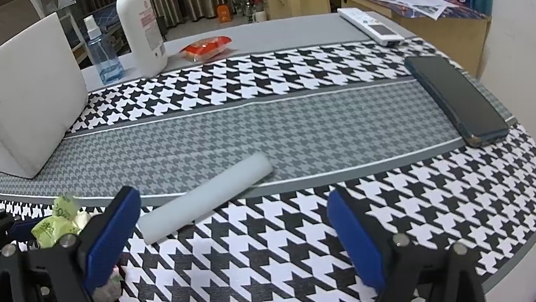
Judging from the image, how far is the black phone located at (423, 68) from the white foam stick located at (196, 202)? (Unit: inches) 11.6
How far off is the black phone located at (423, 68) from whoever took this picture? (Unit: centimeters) 22.7
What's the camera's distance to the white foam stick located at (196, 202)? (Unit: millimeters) 161
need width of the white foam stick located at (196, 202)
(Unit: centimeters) 1.9
